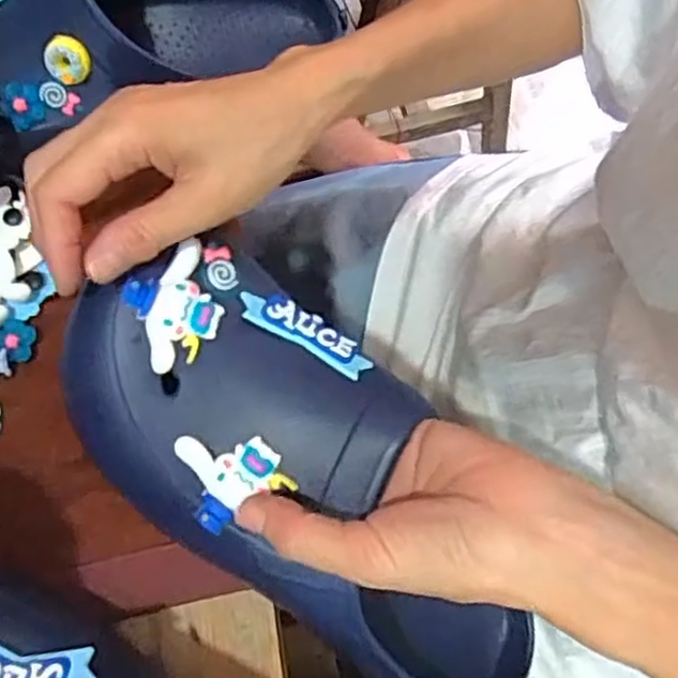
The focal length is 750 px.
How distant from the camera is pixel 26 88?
0.383 m

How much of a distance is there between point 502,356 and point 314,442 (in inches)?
6.26

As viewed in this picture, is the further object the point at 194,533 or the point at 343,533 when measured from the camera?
the point at 194,533

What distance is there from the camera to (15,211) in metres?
0.407

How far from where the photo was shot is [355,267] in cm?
53.7

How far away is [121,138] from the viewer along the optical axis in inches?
10.97

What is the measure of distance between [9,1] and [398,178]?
0.320 meters

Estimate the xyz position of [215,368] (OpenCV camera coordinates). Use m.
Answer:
(-0.055, 0.012, 0.326)

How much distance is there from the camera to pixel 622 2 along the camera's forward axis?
0.366 metres

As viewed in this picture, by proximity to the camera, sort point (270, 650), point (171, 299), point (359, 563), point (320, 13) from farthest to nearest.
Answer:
point (320, 13), point (270, 650), point (171, 299), point (359, 563)

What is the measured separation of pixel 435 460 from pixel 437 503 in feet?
0.105

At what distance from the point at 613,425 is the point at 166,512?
20.9 centimetres

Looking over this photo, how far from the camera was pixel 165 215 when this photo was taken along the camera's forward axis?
0.978ft

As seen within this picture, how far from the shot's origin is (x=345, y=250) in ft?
1.783

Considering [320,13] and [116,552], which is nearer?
[116,552]

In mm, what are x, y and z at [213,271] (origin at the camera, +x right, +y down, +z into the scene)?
(-58, -31, 330)

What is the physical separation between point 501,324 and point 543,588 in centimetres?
20.1

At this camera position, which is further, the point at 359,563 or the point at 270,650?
the point at 270,650

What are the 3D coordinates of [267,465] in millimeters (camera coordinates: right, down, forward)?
(-32, 51, 319)

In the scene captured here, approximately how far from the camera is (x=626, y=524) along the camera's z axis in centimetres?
29.2

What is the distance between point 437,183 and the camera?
0.565 m

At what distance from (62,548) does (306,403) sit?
15.4cm

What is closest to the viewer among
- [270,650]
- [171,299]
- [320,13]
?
[171,299]
